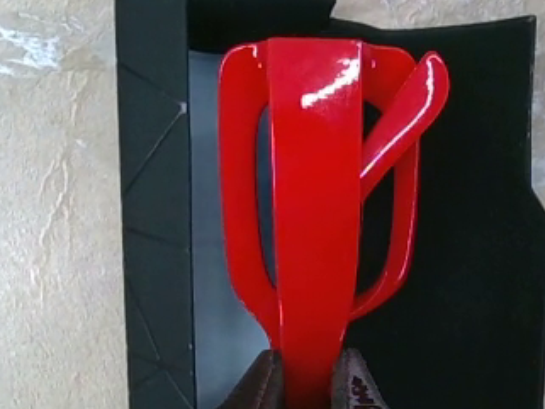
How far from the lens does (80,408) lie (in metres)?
0.189

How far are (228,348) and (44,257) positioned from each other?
0.056 m

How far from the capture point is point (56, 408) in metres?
0.188

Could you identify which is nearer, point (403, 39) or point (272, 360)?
point (272, 360)

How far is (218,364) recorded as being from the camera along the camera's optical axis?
0.188 metres

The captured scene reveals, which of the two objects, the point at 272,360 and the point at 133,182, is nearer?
the point at 272,360

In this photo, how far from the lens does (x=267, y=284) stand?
0.445ft

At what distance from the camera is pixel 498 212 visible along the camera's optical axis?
0.634 ft

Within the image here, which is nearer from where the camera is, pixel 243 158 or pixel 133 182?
pixel 243 158

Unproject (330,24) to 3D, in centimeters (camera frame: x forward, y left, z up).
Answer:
(19.0, -1.7, 5.1)

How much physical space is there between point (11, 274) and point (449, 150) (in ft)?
0.419

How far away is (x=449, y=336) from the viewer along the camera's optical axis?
0.641 feet

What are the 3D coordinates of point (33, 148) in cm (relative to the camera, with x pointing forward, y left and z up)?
(18.7, 6.4, 1.5)

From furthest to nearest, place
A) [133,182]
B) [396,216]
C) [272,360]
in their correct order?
[133,182], [396,216], [272,360]

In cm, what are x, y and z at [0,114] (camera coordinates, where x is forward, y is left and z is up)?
(18.6, 7.2, 2.3)

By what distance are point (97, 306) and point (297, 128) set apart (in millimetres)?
95

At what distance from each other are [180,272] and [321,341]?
59 millimetres

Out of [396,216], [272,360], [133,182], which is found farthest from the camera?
[133,182]

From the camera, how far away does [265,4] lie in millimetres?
185

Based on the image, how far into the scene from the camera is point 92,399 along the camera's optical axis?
0.620 feet

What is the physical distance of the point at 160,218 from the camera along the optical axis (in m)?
0.178

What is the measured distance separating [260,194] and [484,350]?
0.329 feet

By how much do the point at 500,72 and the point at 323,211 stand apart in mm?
98
